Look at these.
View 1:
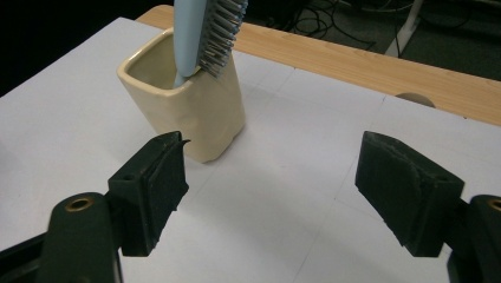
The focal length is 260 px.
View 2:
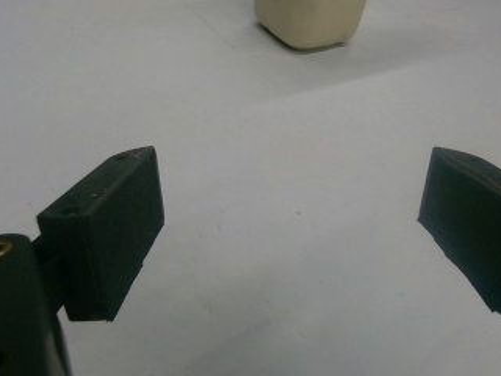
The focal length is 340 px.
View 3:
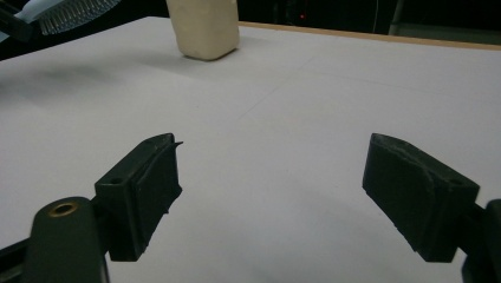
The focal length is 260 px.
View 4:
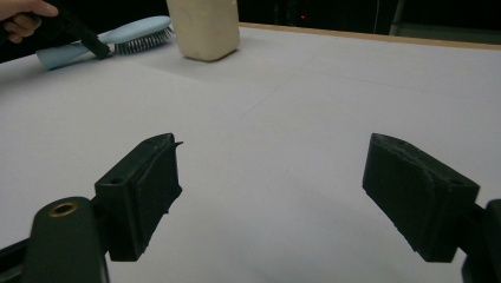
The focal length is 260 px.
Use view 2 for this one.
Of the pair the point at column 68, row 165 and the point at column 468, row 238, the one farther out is the point at column 68, row 165.
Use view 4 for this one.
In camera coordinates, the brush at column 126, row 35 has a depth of 42.0 cm.
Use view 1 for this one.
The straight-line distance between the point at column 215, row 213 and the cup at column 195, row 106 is 10.4 cm.
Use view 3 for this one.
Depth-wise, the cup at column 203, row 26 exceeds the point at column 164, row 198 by 26.4 cm.
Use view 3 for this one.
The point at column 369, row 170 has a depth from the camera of 9.7 cm.
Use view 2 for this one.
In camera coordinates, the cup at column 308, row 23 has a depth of 27.5 cm.
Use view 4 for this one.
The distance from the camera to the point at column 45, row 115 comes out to 30.0 cm.
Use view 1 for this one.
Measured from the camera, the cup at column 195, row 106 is 21.1 cm away.
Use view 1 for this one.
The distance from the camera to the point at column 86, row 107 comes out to 36.4 cm.
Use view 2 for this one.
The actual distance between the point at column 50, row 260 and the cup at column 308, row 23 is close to 26.9 cm.
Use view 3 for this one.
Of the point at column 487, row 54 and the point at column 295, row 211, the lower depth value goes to the point at column 295, row 211.
